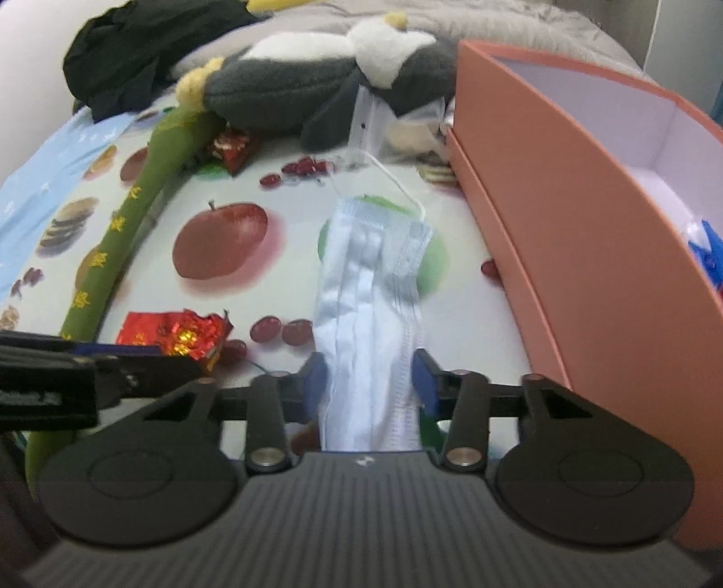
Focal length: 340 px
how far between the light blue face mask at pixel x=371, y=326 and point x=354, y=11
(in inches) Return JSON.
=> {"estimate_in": 31.3}
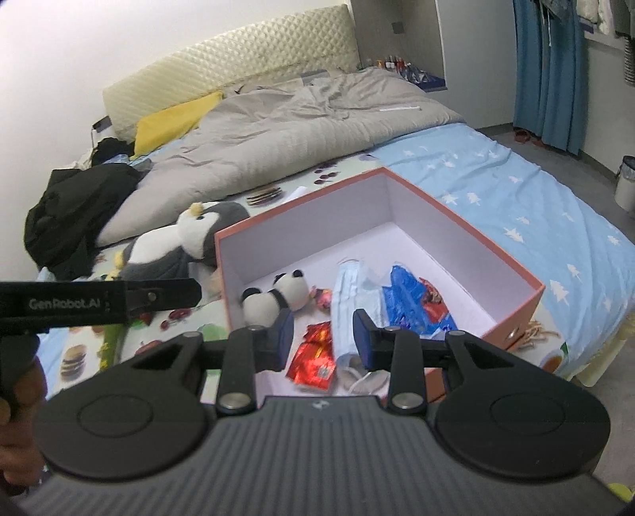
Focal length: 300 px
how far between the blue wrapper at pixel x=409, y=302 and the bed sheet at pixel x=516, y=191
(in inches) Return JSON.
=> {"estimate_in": 16.5}
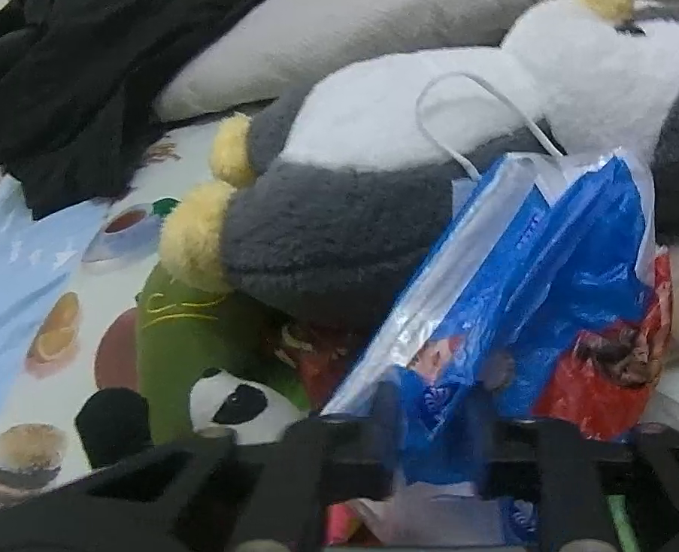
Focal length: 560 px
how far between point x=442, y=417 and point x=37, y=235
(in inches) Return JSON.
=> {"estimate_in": 22.6}
